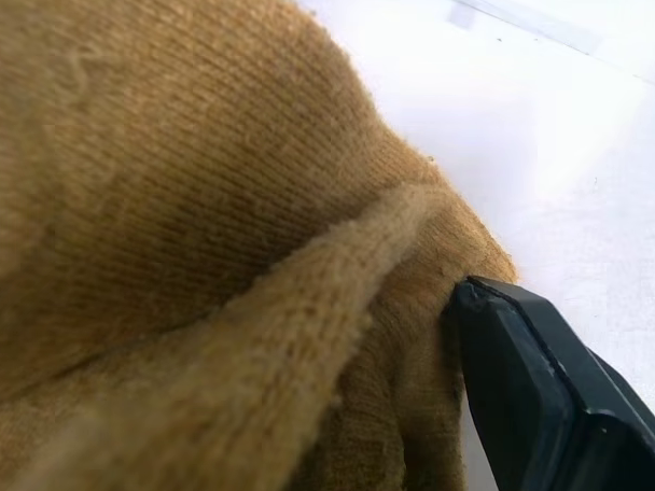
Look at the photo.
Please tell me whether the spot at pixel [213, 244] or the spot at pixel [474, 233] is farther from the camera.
spot at pixel [474, 233]
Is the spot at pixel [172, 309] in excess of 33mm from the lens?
yes
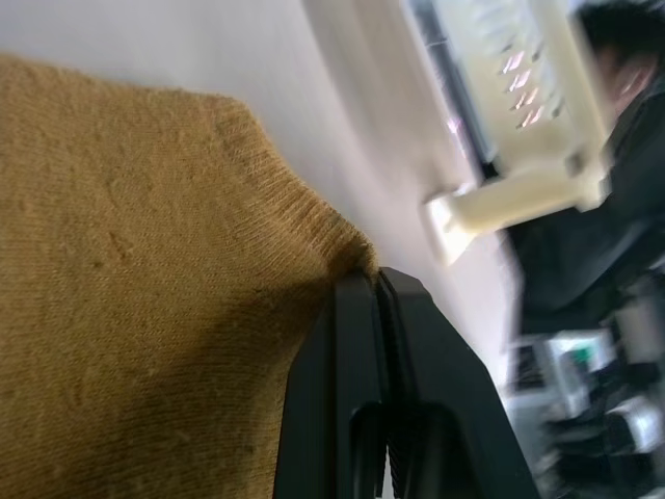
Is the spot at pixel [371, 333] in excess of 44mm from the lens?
yes
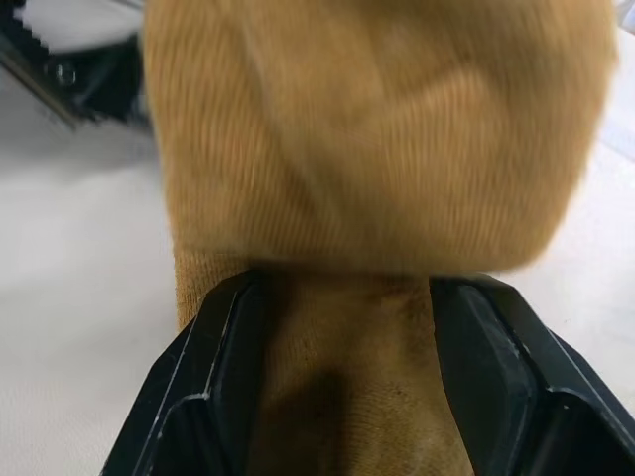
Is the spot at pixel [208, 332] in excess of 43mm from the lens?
yes
